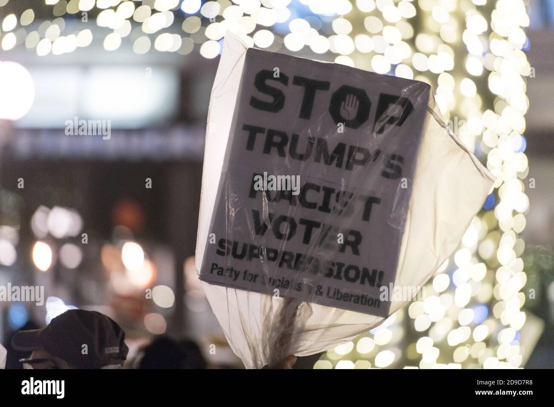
[INFO] longest extent of the dark baseball cap: 0.9 feet.
[INFO] the clear plastic sheeting breadth: 2.2 feet.
[INFO] the dark baseball cap z-depth: 4.9 feet.
